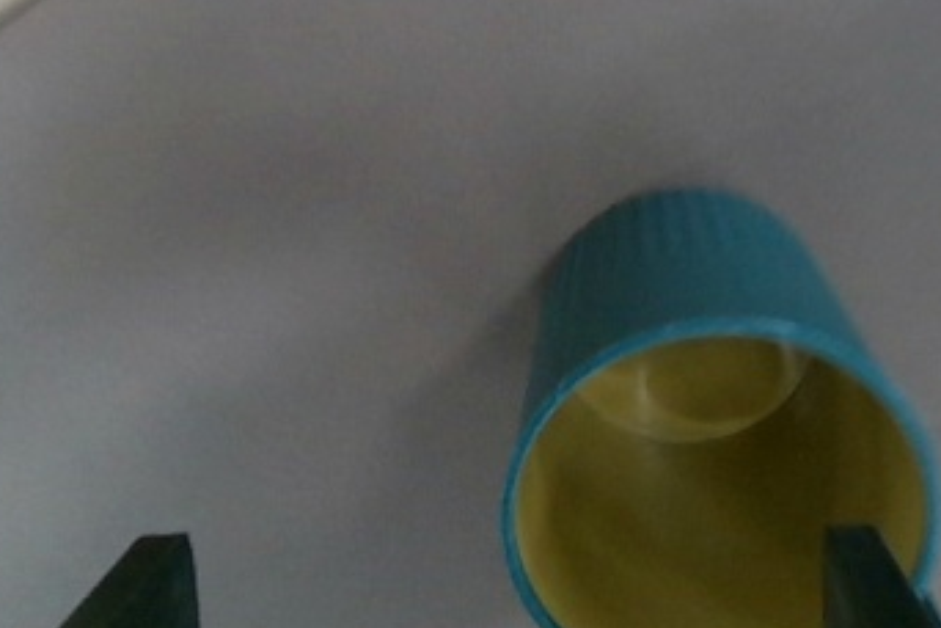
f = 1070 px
Distance from the claw tips to the cup at column 714, row 417 is estimated at 121 mm.
